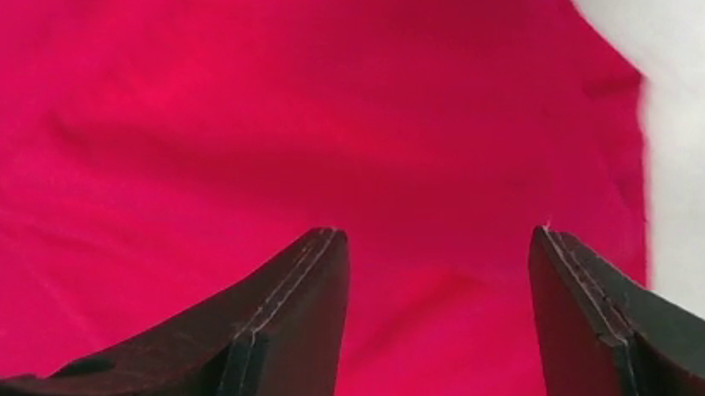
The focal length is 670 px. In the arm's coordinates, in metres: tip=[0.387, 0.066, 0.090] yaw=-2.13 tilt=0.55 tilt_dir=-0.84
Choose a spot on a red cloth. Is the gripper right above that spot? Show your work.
Red cloth: pixel (233, 0)
Going straight down, the gripper lands at: (388, 122)
Error right in the picture ≈ -0.048 m
Error up in the picture ≈ 0.042 m
Picture right, in the arm's axes = (cos(yaw), sin(yaw)) = (cos(-2.13), sin(-2.13)) = (-0.531, -0.848)
Picture up, in the arm's axes = (-sin(yaw), cos(yaw)) = (0.848, -0.531)
Move = error right * picture right + error up * picture up = -0.048 * (-0.531, -0.848) + 0.042 * (0.848, -0.531) = (0.061, 0.018) m
New position = tip + move = (0.387, 0.066) + (0.061, 0.018) = (0.448, 0.084) m
Distance to move = sqrt(0.061^2 + 0.018^2) = 0.064 m
Lined up (within 0.02 m)? 0.064 >= 0.02, so no
